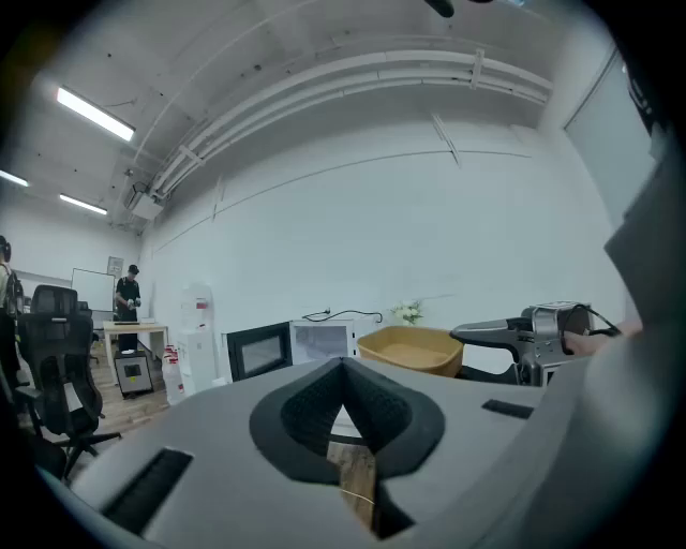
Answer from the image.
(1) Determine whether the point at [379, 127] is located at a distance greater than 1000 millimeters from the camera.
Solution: yep
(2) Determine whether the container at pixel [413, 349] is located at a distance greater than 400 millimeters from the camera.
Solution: nope
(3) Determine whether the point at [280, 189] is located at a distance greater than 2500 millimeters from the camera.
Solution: nope
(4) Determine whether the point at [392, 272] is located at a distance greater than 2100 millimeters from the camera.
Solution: nope
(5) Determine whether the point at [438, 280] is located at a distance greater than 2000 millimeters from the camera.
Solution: nope
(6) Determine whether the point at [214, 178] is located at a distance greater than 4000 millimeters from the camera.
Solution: nope
